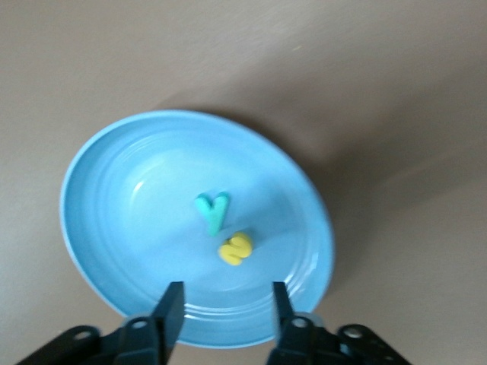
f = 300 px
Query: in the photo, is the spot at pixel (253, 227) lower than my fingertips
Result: Nope.
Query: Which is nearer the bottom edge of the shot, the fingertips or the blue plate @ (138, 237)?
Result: The fingertips are nearer the bottom of the shot than the blue plate @ (138, 237).
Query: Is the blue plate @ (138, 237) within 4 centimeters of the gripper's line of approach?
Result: nope
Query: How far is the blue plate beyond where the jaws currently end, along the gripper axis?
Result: Close to 7.1 centimeters.
